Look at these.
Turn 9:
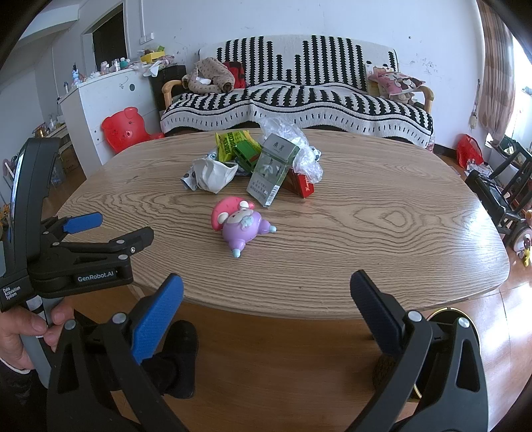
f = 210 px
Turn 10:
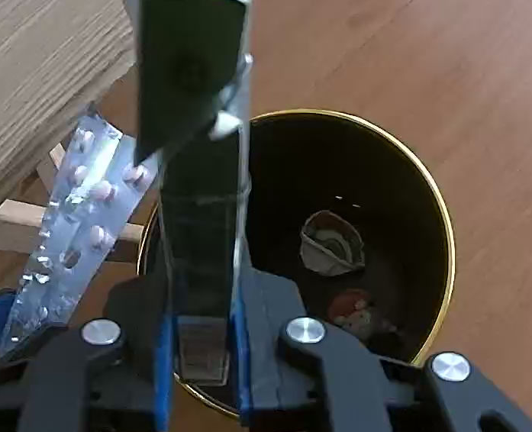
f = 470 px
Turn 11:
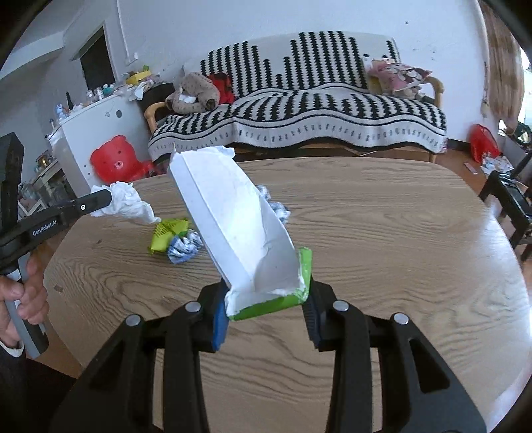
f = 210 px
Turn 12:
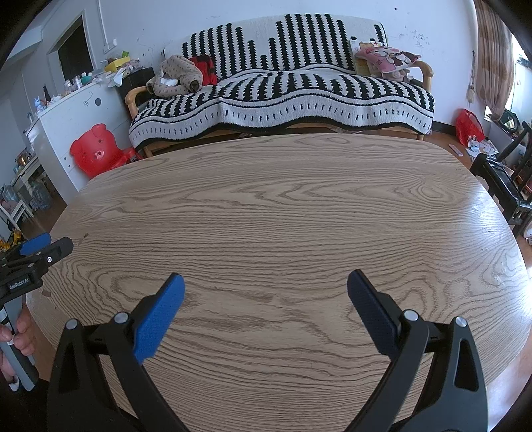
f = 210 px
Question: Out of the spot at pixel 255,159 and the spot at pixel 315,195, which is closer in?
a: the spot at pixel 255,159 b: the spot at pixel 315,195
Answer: b: the spot at pixel 315,195

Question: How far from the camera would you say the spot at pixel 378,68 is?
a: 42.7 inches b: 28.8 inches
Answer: b: 28.8 inches

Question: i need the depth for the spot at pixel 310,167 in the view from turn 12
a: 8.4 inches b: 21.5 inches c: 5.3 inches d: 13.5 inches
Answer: d: 13.5 inches

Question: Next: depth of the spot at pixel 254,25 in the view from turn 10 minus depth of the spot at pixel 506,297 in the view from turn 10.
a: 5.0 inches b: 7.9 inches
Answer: b: 7.9 inches

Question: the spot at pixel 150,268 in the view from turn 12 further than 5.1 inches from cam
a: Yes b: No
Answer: a: Yes

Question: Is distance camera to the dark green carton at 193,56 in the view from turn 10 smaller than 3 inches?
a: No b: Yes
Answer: b: Yes

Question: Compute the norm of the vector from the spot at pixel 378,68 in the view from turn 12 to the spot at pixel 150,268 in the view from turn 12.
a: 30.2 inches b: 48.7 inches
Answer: b: 48.7 inches

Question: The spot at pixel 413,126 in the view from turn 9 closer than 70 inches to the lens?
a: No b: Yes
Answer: b: Yes

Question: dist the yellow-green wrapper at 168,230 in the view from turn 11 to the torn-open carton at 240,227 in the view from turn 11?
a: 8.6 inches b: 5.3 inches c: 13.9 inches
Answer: a: 8.6 inches

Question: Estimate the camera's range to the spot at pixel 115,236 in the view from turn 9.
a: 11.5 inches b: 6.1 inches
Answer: a: 11.5 inches

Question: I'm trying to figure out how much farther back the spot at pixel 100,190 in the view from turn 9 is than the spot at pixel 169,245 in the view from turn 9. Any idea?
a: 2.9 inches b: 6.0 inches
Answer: b: 6.0 inches

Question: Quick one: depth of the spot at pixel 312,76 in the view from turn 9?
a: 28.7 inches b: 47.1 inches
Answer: b: 47.1 inches

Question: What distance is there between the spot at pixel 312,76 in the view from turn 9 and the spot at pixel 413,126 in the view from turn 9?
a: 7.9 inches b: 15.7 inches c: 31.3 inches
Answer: c: 31.3 inches

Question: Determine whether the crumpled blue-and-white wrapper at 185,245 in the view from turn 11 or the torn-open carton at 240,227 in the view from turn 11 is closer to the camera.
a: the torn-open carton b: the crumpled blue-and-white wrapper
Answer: a: the torn-open carton

